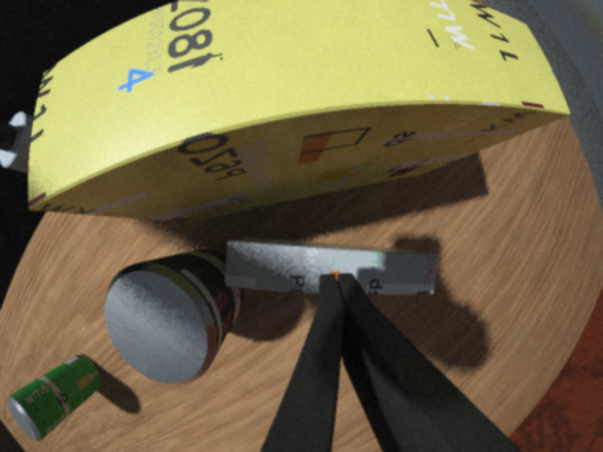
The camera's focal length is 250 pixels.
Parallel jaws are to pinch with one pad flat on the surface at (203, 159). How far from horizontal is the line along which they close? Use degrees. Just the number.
0
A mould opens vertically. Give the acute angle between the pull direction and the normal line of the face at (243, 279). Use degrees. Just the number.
0
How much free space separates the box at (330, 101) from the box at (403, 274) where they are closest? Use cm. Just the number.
2.3
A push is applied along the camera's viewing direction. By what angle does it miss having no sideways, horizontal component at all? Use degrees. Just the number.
4
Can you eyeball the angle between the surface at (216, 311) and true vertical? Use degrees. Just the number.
1
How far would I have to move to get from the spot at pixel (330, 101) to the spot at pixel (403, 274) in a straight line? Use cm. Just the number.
12.8
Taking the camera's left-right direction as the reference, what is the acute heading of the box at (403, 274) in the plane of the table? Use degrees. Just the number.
4
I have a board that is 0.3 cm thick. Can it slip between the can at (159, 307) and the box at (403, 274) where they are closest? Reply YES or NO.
YES
